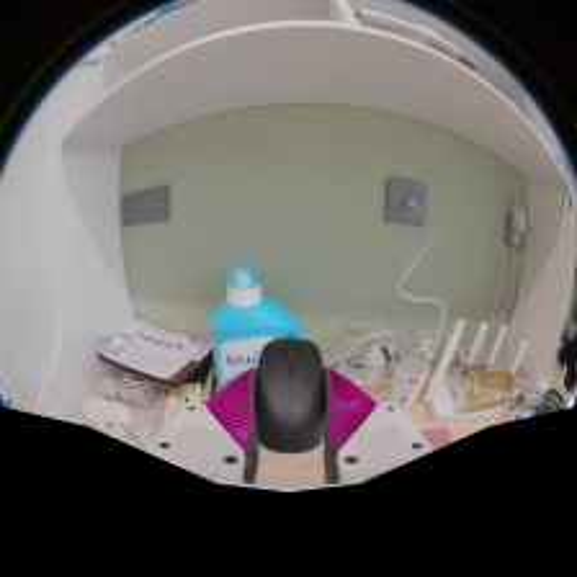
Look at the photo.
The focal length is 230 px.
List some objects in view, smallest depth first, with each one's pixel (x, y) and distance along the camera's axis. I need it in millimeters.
clear plastic bag: [135, 392], 339 mm
blue detergent bottle: [240, 325], 364 mm
gray wall socket: [397, 189], 372 mm
white cable: [354, 346], 399 mm
brown clipboard: [189, 369], 402 mm
gray wall socket: [153, 204], 446 mm
white paper: [140, 346], 456 mm
white cable: [379, 331], 481 mm

